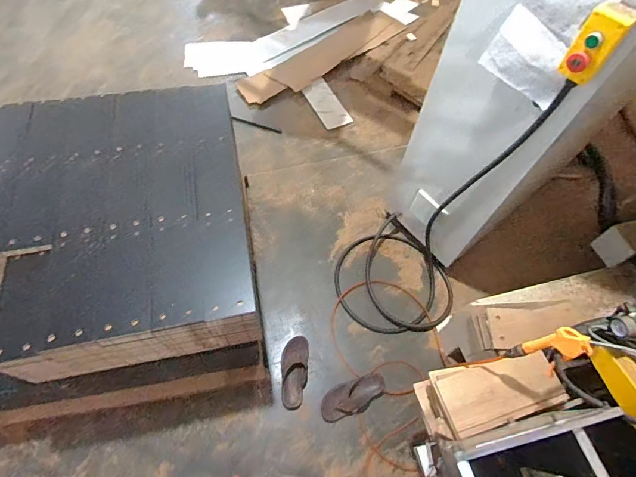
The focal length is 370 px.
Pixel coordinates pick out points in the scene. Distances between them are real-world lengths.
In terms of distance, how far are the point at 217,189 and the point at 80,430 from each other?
0.97 metres

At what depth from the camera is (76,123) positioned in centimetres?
122.0

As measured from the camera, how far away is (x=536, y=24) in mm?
840

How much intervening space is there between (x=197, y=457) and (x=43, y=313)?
711mm

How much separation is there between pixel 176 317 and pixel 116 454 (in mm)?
703

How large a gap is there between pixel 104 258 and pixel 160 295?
0.643ft

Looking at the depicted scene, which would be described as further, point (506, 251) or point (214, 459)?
point (506, 251)

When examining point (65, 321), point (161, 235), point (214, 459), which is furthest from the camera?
point (214, 459)

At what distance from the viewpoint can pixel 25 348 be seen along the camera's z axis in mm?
912

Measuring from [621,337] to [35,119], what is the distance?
168.7 cm

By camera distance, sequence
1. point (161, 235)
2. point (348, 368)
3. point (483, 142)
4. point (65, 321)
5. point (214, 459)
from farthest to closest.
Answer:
1. point (348, 368)
2. point (214, 459)
3. point (483, 142)
4. point (161, 235)
5. point (65, 321)

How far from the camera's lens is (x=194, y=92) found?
4.363ft

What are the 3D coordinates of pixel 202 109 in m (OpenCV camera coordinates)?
(-0.397, -0.445, 1.289)

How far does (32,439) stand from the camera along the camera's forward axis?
1.27 meters

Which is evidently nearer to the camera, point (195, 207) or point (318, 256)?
point (195, 207)

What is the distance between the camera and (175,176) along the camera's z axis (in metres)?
1.17

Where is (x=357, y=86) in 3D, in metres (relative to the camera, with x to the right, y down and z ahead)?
(0.232, -0.885, 2.171)

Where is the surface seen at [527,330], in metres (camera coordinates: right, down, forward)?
(0.616, 0.271, 1.100)

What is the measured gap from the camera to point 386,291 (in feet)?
5.31

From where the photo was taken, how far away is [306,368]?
4.658ft

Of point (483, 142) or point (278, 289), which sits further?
point (278, 289)

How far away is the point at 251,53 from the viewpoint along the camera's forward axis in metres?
2.30

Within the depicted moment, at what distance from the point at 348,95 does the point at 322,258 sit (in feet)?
3.48
